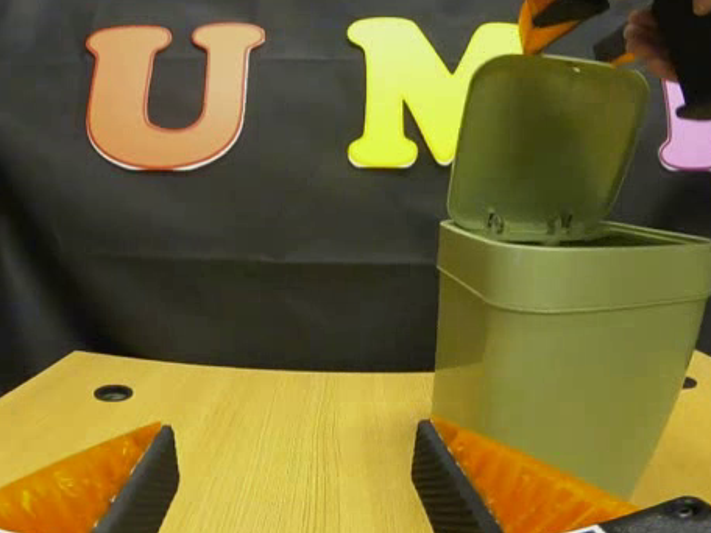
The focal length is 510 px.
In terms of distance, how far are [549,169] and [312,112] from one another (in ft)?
1.404

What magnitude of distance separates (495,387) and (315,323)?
1.594 ft

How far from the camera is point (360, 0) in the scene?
0.726 m

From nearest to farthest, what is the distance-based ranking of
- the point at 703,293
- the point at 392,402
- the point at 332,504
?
the point at 703,293 → the point at 332,504 → the point at 392,402

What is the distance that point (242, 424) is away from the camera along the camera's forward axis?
20.86 inches

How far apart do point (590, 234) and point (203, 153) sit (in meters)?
0.553

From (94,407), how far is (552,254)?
0.530m

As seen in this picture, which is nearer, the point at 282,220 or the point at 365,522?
the point at 365,522

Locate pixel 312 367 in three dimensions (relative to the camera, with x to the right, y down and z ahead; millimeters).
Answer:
(-65, 182, 776)

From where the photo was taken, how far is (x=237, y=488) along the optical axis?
1.327ft

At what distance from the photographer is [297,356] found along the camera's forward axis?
2.526 feet

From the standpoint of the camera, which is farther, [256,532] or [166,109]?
[166,109]

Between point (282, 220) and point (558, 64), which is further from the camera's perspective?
point (282, 220)

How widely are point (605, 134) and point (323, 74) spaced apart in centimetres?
48.0

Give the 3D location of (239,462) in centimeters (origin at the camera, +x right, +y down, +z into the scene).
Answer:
(-10.9, 22.2, 45.0)

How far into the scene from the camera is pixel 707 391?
575 millimetres

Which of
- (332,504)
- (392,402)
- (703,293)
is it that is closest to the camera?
(703,293)

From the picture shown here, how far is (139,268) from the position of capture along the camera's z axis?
2.334 feet

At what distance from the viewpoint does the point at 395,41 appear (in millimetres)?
740

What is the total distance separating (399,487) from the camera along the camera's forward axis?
0.423 m

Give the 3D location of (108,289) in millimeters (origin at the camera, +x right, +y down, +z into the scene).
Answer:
(-381, 46, 705)

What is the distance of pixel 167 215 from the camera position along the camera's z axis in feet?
2.332
